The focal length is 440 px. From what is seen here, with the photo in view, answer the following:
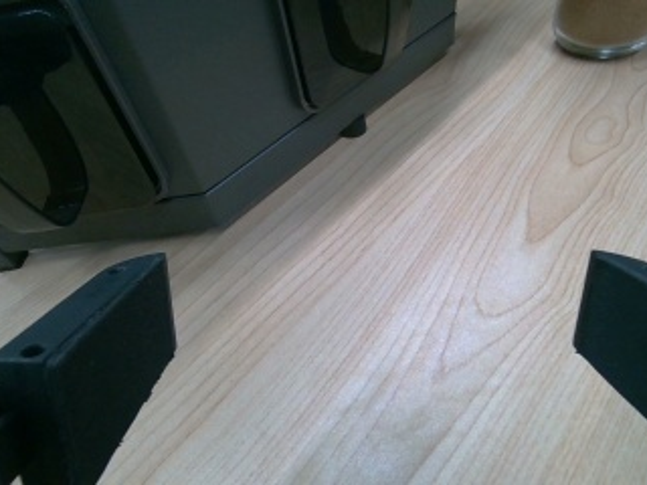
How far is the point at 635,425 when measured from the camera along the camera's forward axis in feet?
0.421

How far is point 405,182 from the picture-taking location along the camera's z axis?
0.233 metres

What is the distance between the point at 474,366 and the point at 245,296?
0.315ft

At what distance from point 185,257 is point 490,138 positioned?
0.181 metres

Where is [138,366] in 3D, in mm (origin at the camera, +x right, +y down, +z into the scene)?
(-33, 23, 79)

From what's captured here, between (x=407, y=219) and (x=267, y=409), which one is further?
(x=407, y=219)

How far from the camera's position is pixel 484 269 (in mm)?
181

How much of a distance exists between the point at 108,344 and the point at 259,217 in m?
0.161

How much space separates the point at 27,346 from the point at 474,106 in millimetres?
280

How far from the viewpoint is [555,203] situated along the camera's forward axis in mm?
205

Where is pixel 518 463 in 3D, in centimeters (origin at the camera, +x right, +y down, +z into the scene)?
(5.6, 6.4, 12.5)

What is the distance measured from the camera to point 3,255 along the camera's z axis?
0.712 ft

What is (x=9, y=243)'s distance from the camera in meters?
0.215

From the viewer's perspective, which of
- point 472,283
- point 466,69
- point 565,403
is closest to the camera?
point 565,403

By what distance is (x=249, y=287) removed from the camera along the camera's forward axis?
0.632 feet

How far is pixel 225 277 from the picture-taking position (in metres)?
0.200

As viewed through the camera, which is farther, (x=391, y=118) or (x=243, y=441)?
(x=391, y=118)
